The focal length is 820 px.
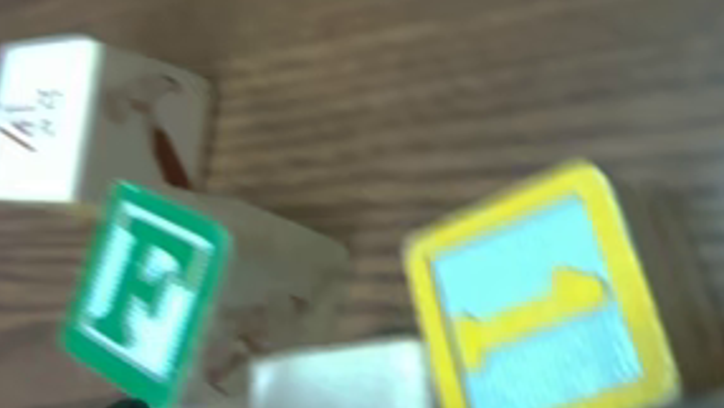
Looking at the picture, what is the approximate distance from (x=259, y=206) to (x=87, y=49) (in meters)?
0.043

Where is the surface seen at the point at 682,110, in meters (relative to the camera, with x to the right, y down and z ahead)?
(0.050, -0.014, 0.120)

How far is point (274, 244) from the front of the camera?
0.139m

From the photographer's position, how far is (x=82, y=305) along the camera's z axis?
0.486ft

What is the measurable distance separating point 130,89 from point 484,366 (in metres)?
0.097

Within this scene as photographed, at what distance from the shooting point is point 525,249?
10.0 cm

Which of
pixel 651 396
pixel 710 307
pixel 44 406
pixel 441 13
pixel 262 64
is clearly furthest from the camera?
pixel 44 406

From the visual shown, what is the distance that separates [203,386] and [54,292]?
0.273 feet

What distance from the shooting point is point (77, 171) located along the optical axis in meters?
0.157

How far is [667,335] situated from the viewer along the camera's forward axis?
89 mm

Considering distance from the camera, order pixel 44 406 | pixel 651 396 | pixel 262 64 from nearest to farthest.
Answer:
pixel 651 396, pixel 262 64, pixel 44 406

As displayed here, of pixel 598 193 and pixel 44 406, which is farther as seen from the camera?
pixel 44 406

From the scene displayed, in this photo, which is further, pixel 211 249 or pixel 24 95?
pixel 24 95

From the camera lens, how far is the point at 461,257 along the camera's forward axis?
10.5 centimetres

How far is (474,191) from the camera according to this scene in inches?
5.54

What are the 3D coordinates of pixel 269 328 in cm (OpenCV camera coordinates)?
(-1.4, 2.0, 14.2)

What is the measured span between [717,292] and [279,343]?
0.072 meters

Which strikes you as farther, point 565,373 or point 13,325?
point 13,325

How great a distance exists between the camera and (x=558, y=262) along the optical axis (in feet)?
0.318

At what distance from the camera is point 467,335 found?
10.3 cm

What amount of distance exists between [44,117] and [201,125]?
1.17 inches

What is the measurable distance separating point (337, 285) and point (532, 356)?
0.061 m

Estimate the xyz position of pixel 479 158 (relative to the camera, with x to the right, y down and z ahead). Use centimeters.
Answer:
(2.1, -0.8, 14.1)
